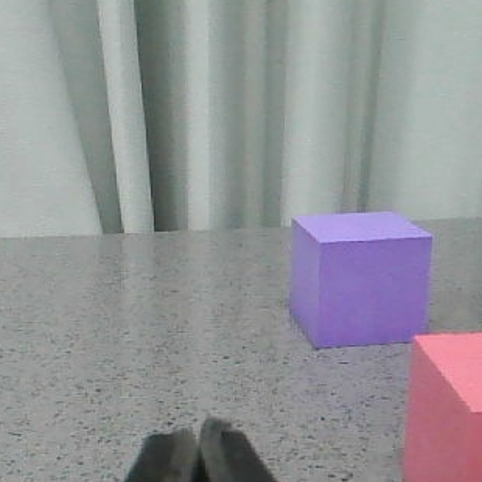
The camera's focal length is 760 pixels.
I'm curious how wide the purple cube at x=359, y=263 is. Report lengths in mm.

79

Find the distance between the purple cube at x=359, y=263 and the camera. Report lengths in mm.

397

